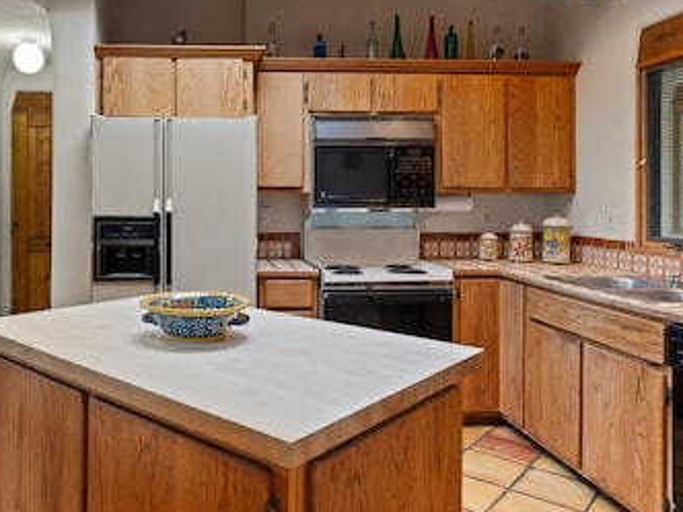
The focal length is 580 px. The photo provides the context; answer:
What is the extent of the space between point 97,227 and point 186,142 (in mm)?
644

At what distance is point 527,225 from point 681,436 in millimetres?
1945

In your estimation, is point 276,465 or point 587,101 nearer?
point 276,465

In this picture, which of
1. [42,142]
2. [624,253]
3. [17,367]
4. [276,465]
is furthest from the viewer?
[42,142]

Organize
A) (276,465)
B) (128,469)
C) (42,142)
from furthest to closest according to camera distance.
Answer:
(42,142) → (128,469) → (276,465)

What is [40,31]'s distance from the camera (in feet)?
11.6

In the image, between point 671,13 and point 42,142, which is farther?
point 42,142

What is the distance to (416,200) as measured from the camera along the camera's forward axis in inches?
148

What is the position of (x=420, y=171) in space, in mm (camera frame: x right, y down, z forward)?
(463, -541, 3750)

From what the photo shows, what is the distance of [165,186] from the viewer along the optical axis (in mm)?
2909

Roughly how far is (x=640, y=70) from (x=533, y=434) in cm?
207

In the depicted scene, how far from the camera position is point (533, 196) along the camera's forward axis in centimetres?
433

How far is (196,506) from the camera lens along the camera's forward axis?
114 cm

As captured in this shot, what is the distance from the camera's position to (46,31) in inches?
140

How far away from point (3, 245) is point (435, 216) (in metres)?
3.55

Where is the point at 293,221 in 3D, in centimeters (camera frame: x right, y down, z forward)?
(-35, -25, 394)

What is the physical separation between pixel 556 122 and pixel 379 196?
1.27 m

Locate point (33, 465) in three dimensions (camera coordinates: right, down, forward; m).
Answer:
(-0.81, 0.55, 1.47)

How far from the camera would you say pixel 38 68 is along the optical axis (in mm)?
3594

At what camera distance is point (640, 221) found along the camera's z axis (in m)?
3.54

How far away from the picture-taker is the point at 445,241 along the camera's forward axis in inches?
165

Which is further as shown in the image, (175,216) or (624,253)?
(624,253)

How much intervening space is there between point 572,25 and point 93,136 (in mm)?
3163
